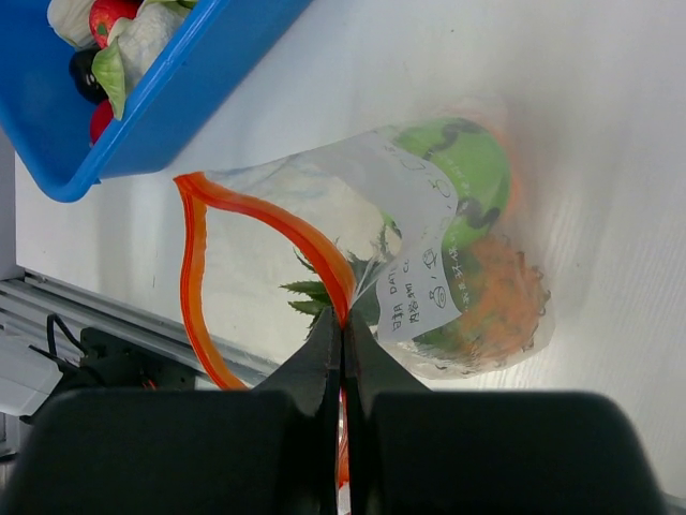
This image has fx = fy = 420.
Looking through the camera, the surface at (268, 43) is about 0.411 m away.
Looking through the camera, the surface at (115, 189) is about 0.536 m away.
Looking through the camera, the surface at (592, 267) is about 0.342 m away.
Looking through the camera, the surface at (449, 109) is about 0.368 m away.
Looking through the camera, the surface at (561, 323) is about 0.357 m away.
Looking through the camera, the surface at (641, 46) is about 0.310 m away.
